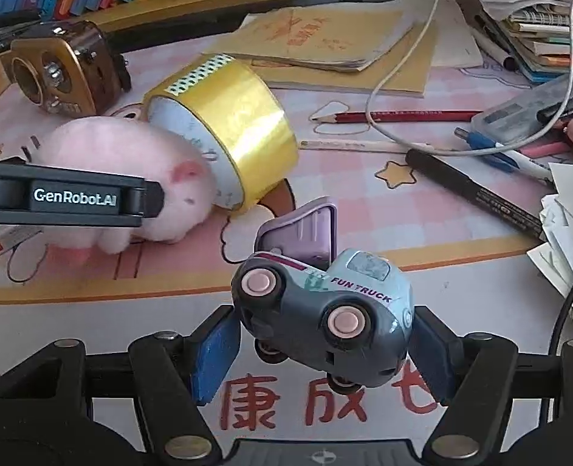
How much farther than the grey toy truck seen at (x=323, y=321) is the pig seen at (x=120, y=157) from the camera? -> 4.2 inches.
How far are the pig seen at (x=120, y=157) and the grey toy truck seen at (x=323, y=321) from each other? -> 6.2 inches.
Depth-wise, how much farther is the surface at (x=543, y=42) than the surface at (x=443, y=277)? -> 3.2 inches.
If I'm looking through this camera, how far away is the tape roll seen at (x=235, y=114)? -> 8.8 inches.
